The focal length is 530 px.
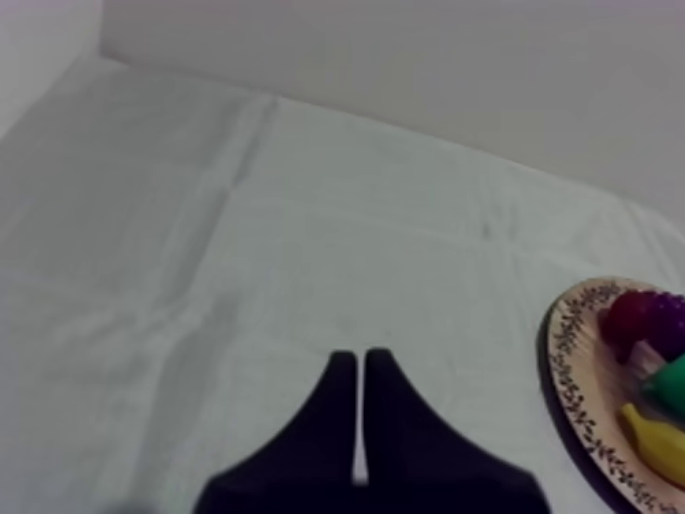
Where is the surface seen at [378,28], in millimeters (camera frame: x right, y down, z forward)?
(43, -281, 605)

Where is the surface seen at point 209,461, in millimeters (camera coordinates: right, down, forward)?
(-76, 117, 282)

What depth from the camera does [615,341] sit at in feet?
1.453

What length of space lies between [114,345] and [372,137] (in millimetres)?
421

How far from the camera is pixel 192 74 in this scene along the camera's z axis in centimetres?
64.5

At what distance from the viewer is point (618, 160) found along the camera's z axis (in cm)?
68.4

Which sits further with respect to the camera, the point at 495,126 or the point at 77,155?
the point at 495,126

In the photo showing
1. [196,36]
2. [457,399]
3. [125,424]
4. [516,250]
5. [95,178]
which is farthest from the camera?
[196,36]

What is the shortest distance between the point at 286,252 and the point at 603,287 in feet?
1.083

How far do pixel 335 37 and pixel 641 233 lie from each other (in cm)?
49.1

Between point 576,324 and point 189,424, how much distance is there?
1.130ft

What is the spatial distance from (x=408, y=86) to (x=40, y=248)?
47.7 centimetres

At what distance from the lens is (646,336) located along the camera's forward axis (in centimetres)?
42.9

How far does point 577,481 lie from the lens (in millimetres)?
326

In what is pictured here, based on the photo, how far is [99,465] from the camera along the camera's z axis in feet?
0.845

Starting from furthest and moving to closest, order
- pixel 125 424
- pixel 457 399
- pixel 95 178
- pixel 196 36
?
1. pixel 196 36
2. pixel 95 178
3. pixel 457 399
4. pixel 125 424

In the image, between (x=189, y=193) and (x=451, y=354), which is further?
(x=189, y=193)

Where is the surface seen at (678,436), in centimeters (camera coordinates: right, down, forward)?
(26.0, 13.9, 33.1)

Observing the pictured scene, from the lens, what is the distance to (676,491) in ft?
1.059

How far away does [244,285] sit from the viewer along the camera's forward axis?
1.305 ft

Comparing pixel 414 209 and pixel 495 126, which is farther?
pixel 495 126

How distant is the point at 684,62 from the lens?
587mm

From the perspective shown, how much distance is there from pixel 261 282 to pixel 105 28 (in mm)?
459
